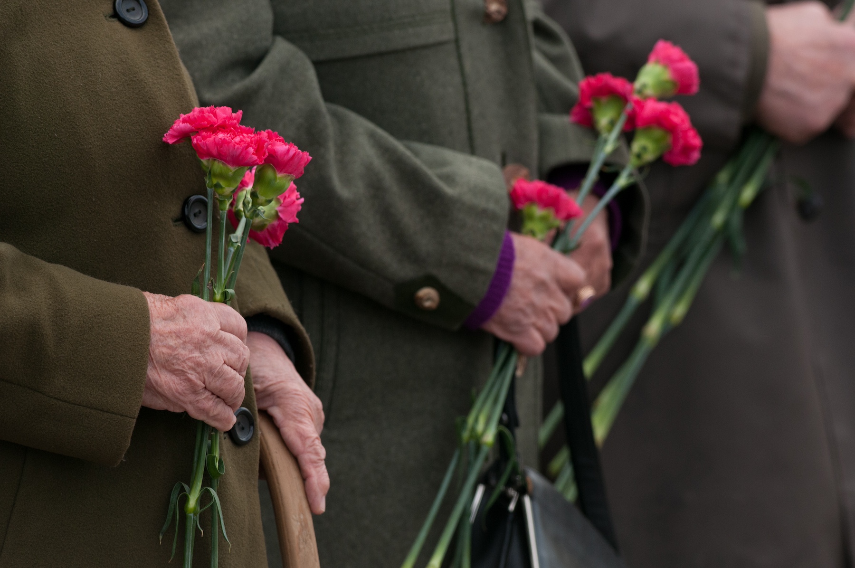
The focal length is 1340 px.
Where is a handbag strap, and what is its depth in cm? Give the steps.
Location: (582, 433)
Edge pixels: (564, 325), (615, 549)
Size in pixels = sqrt((615 - 564)^2 + (549 - 325)^2) = 230 px
Real size: about 21.4 cm
Distance = focal length * real size / size in pixels = 1340 * 21.4 / 230 = 124.7 cm
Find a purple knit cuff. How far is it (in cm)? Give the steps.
Location: (495, 286)
Edge pixels: (476, 328), (513, 240)
Size in pixels = sqrt((513 - 476)^2 + (328 - 240)^2) = 95 px
Real size: about 8.1 cm
Distance = focal length * real size / size in pixels = 1340 * 8.1 / 95 = 114.3 cm
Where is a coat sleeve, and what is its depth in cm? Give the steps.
Location: (272, 304)
Edge pixels: (244, 252), (313, 384)
Size in pixels = sqrt((313 - 244)^2 + (384 - 252)^2) = 149 px
Real size: about 10.7 cm
Distance = focal length * real size / size in pixels = 1340 * 10.7 / 149 = 96.2 cm
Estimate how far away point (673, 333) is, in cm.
156.0
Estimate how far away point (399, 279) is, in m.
1.088
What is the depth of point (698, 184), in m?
1.568
